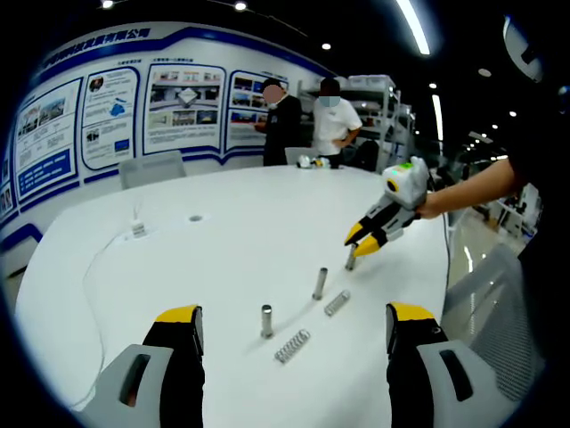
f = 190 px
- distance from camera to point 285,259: 36.8 centimeters
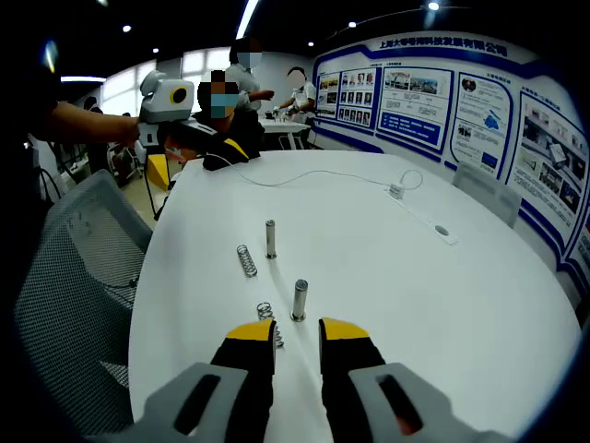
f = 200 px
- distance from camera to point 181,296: 19.9 centimeters
